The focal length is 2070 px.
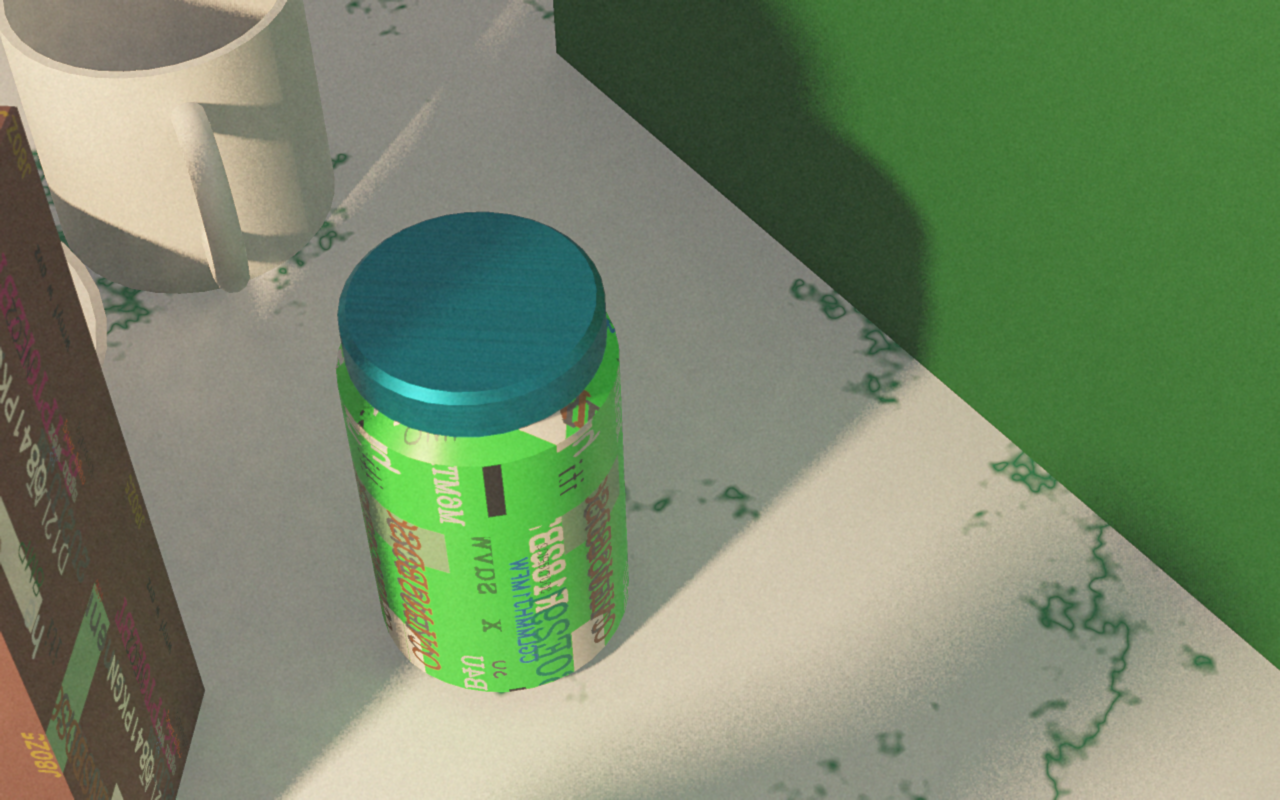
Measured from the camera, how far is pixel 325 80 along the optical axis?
0.707 m

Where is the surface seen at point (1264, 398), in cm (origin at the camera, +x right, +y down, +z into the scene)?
(14.9, 0.0, 49.3)

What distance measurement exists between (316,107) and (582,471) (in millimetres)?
207

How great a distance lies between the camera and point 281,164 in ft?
2.050

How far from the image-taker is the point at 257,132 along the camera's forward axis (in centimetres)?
60.9

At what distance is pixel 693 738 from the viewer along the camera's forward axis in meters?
0.531

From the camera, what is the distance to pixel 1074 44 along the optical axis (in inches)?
19.21

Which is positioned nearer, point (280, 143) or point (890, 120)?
point (890, 120)

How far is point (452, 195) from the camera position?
0.668 metres

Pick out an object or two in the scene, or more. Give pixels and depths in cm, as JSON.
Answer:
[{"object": "jar", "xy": [487, 447], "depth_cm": 46.6}]

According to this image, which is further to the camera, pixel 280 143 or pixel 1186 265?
pixel 280 143

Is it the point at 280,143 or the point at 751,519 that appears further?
the point at 280,143

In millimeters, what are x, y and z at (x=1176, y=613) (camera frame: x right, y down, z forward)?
(144, 57, 554)

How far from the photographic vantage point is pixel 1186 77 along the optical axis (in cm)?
46.2

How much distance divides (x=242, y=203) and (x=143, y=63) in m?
0.085

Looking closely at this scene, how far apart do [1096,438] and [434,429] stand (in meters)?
0.195

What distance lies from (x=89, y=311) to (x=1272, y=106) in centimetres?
32.5

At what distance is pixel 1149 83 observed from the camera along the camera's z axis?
0.473 m
